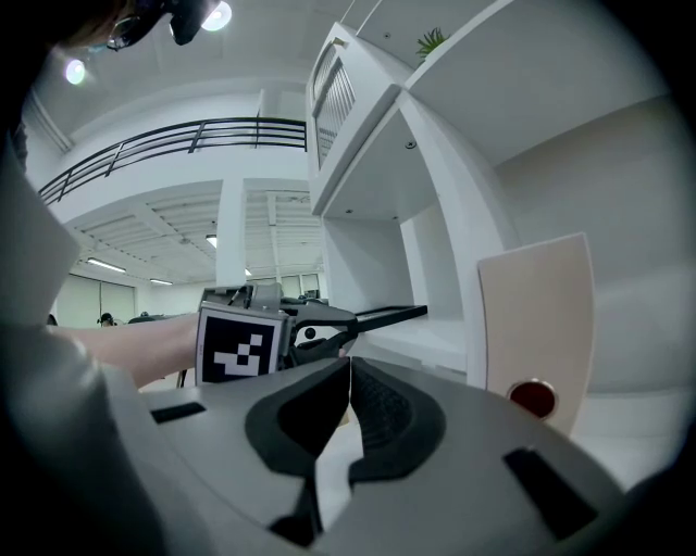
### Seen from the camera, which is farther off, point column 467, row 179 or point column 223, row 354?
point column 467, row 179

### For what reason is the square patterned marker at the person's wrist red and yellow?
The square patterned marker is black and white, not red and yellow.

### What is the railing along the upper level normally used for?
It is normally used to prevent people from falling off the edge.

### What's the camera's distance to the shelf floor at column 419, row 344? Answer in inches. Leave out the unit.
5

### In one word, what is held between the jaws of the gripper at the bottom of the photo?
Nothing

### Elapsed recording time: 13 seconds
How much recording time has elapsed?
13 seconds

